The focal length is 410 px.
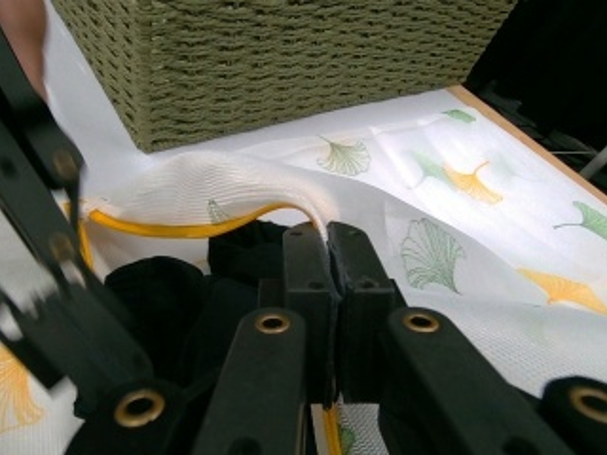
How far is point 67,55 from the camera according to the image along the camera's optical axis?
328 millimetres

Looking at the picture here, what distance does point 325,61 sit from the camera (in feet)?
1.05

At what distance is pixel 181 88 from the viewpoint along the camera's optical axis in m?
0.26

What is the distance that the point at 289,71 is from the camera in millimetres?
306

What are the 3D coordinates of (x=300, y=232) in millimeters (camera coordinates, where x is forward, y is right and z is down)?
(115, -1, 1)

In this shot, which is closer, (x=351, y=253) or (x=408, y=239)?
(x=351, y=253)

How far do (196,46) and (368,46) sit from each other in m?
0.15

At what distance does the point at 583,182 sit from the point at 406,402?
42.4 centimetres

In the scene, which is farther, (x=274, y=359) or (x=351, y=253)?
(x=351, y=253)

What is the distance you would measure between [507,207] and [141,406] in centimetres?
35.0

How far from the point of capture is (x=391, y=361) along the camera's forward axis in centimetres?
7.0

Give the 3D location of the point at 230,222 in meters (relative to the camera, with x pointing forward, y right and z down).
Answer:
(0.176, -0.031, -0.002)

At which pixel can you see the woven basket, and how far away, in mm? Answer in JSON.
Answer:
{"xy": [266, 57], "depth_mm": 285}

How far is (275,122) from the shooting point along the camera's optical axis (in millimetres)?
339

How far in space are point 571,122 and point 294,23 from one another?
6.106 ft

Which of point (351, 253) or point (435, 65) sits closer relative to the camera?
point (351, 253)

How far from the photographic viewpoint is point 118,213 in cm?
18.9

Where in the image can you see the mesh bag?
(200,190)

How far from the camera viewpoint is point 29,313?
9.5 centimetres
